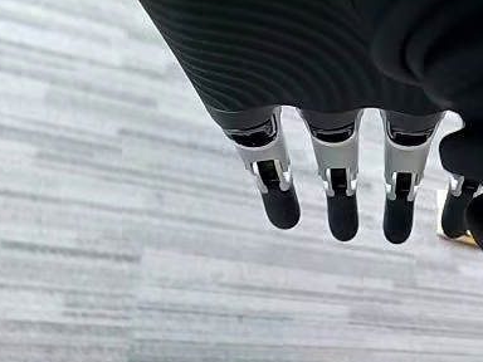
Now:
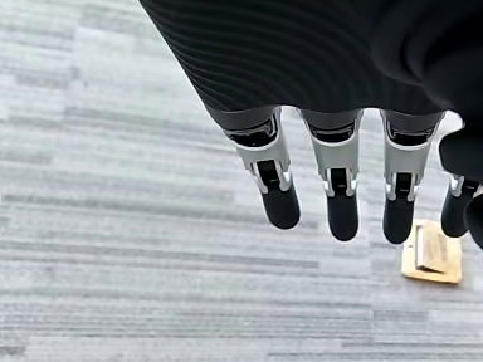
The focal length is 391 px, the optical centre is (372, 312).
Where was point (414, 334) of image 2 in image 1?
[449, 284]
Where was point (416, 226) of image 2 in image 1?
hidden
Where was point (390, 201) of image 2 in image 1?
on the gripper
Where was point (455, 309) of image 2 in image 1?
[480, 267]
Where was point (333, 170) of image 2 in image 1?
on the gripper
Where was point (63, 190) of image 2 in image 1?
[167, 134]
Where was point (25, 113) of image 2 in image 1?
[132, 66]
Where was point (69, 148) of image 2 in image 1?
[171, 101]
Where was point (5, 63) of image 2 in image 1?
[112, 21]
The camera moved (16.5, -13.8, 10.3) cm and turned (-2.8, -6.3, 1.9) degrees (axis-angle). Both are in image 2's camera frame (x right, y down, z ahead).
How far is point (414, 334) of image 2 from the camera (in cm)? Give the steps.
Same point in image 1: (449, 284)
Lens distortion: small
Corrected for the turn = (449, 284) rotated by (2.8, 6.3, -1.9) degrees = (494, 260)
Parallax in x = 494 - 414 = 80 px
Pixels from centre = 494 - 372 = 122 px
Depth = (focal length × move right - pixels from centre × move ahead) / parallax = (391 × 16.5 - 122 × 10.3) / 80 = (6451.5 - 1256.6) / 80 = 5194.9 / 80 = 64.9 cm
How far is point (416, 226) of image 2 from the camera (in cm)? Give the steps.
Same point in image 1: hidden, so can't triangulate
Estimated depth ≈ 69.6 cm
